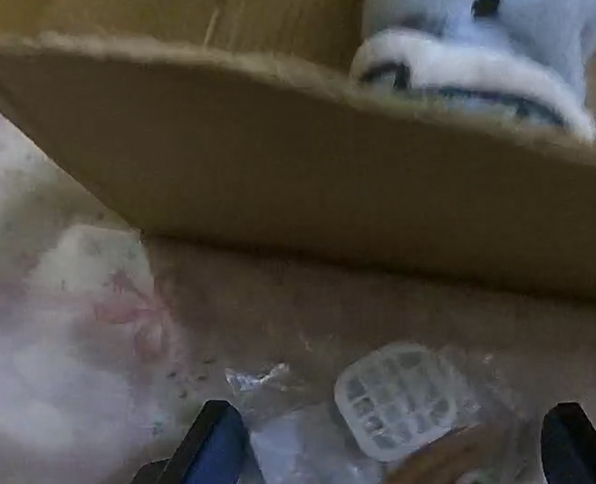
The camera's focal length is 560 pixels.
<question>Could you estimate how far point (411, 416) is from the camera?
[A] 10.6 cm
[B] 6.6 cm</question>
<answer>[A] 10.6 cm</answer>
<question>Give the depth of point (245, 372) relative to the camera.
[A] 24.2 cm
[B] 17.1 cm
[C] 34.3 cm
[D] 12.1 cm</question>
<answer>[D] 12.1 cm</answer>
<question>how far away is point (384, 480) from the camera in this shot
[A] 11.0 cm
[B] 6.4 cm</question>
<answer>[A] 11.0 cm</answer>
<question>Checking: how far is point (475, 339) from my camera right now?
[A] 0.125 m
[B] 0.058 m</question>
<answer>[A] 0.125 m</answer>
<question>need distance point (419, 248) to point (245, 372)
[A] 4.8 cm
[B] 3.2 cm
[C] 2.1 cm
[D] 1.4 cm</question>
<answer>[A] 4.8 cm</answer>
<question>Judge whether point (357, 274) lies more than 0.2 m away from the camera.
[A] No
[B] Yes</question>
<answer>[A] No</answer>
